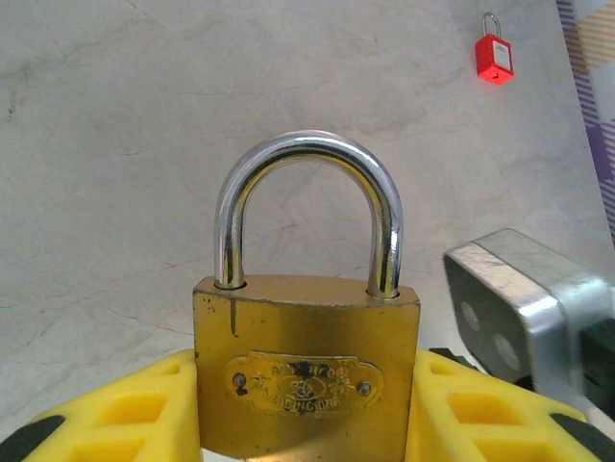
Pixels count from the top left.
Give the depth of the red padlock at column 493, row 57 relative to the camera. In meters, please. 0.428 m.
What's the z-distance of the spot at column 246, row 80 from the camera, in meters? 0.302 m.
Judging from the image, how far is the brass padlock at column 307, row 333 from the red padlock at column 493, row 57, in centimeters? 47.2 cm.
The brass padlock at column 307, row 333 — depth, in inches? 2.8 in.
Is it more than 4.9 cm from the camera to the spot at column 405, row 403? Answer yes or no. Yes.
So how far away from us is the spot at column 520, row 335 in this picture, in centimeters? 9.0 cm.
